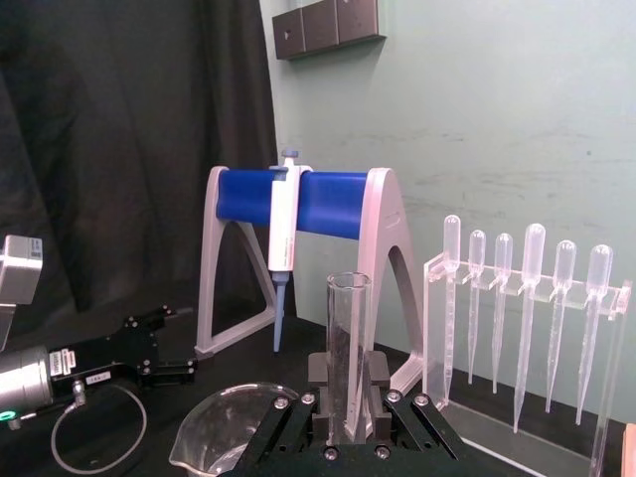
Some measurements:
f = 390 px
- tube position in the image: [349, 334]
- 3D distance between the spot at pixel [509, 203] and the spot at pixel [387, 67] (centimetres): 35.0
